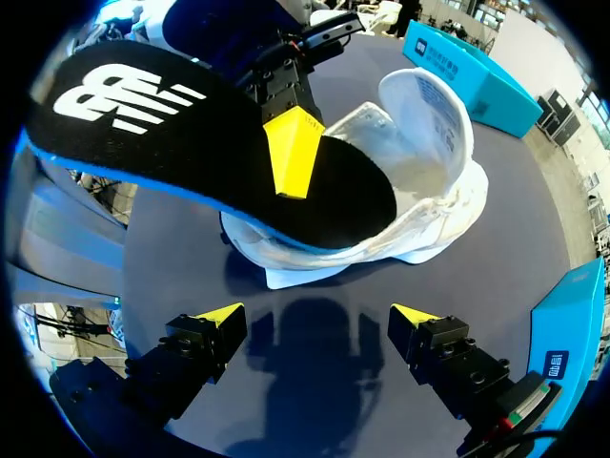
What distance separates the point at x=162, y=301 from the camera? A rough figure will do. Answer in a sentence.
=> The estimated depth of the point at x=162, y=301 from the camera is 181 mm.
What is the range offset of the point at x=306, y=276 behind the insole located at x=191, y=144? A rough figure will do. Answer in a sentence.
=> The depth offset of the point at x=306, y=276 relative to the insole located at x=191, y=144 is 135 mm.
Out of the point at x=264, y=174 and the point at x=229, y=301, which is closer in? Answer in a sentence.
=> Looking at the point at x=264, y=174 and the point at x=229, y=301, the camera sits closer to the point at x=264, y=174.
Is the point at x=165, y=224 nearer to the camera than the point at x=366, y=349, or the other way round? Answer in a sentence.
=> In this photo, of the point at x=366, y=349 and the point at x=165, y=224, the one closer to the camera is the point at x=366, y=349.
